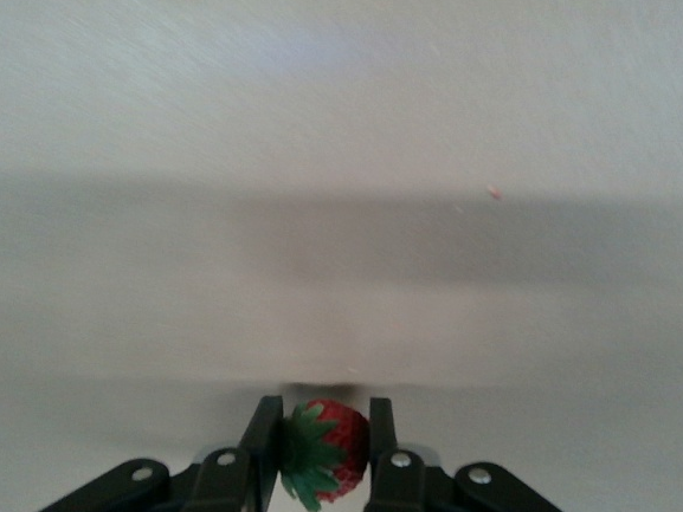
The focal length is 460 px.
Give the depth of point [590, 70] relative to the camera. 14.4 cm
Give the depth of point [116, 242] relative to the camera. 16.2 cm
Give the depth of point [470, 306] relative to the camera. 16.4 cm
